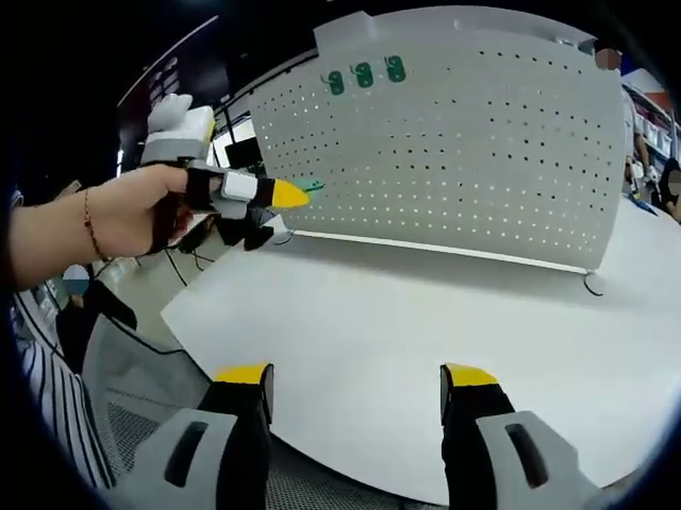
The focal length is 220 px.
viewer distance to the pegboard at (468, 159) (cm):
27.2
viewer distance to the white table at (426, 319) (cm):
27.5
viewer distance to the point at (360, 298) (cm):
33.2
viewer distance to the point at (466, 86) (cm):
20.5
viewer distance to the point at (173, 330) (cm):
33.4
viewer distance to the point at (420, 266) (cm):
36.6
